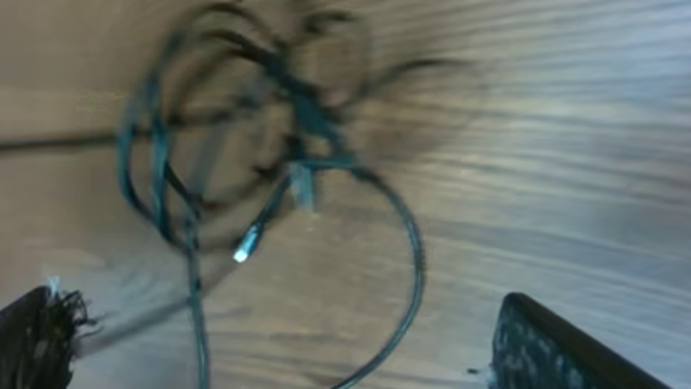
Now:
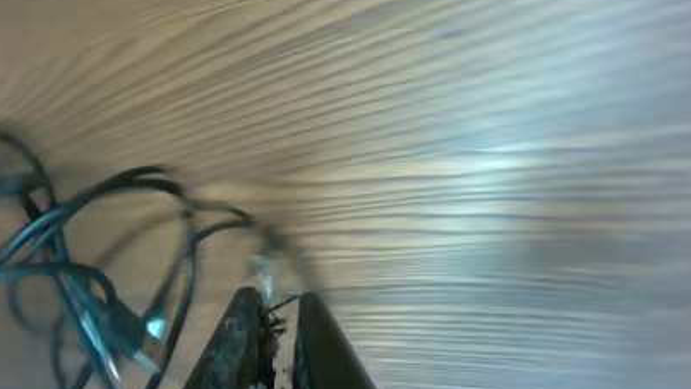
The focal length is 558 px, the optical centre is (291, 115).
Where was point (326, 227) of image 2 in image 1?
[449, 156]
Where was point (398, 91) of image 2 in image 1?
[564, 16]
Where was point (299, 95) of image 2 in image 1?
[442, 7]
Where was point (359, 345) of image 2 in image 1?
[468, 283]
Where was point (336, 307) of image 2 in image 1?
[450, 241]
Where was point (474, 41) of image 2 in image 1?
out of view
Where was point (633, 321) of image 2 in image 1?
out of view
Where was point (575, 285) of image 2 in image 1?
out of view
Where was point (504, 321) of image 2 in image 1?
[644, 293]
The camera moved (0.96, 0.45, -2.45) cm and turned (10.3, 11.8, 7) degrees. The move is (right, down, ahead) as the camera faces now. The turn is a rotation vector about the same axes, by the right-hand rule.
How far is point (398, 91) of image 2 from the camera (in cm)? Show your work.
Same point in image 1: (564, 16)
Lens distortion: small
Without the rotation = (564, 16) rotated by (-10.3, -11.8, -7) degrees = (423, 98)
Disparity in x = 423 − 398 = 25 px
Pixels from centre = 423 − 291 = 132 px
Depth = (focal length × move right − pixels from centre × move ahead) / disparity = (558 × 0.96 − 132 × (-2.45)) / 25 = (535.68 − (-323.4)) / 25 = 859.08 / 25 = 34.4 cm
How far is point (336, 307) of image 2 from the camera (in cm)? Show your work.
Same point in image 1: (450, 241)
Lens distortion: small
Without the rotation = (450, 241) rotated by (-10.3, -11.8, -7) degrees = (357, 330)
Disparity in y = 330 − 307 = 23 px
Pixels from centre = 330 − 115 = 215 px
Depth = (focal length × move down − pixels from centre × move ahead) / disparity = (558 × 0.45 − 215 × (-2.45)) / 23 = (251.1 − (-526.75)) / 23 = 777.85 / 23 = 33.8 cm
